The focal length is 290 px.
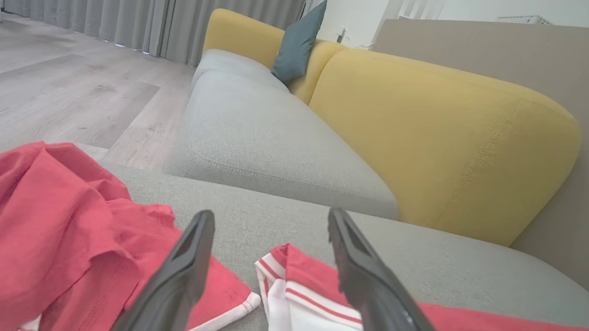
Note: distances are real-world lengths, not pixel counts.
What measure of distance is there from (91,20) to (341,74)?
10.122ft

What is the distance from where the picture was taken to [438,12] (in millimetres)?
1822

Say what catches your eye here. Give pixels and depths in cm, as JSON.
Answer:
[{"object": "yellow backrest", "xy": [442, 138], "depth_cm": 75.0}, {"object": "teal pillow", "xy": [299, 43], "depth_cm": 184.3}, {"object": "wood floor", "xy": [6, 84], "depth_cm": 129.5}]

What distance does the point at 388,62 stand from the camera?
112.2 cm

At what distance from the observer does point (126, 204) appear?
0.803ft

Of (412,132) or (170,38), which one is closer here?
(412,132)

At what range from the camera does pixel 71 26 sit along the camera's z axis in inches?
117.38

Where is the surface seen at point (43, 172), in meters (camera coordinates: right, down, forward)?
(-0.181, 0.004, 0.193)

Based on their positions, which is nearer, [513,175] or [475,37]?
[513,175]

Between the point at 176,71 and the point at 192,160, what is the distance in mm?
2717

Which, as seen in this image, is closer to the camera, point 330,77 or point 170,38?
point 330,77

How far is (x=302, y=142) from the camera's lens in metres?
0.772

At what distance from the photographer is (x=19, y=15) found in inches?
110.70

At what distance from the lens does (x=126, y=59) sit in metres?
2.629

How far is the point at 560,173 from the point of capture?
71.6cm

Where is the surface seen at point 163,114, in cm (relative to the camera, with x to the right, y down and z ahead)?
(-76.0, -30.0, 166.9)

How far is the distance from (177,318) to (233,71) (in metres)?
1.660

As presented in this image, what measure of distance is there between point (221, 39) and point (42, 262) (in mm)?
2823
